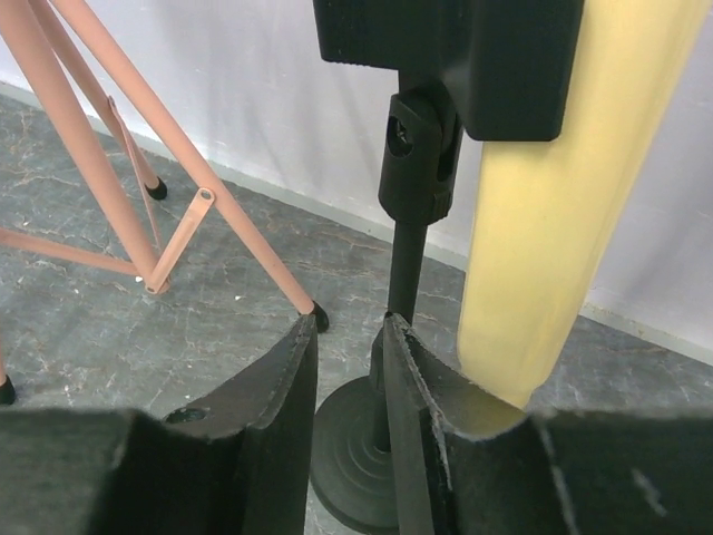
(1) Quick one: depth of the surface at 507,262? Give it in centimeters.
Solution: around 12 centimeters
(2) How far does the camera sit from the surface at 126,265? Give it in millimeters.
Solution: around 389 millimeters
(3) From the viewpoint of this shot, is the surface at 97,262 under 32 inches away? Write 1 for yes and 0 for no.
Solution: 1
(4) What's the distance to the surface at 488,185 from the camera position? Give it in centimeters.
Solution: around 11 centimeters
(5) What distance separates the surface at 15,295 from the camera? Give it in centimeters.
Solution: around 43 centimeters
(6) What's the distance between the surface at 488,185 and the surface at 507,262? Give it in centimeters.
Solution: around 2 centimeters
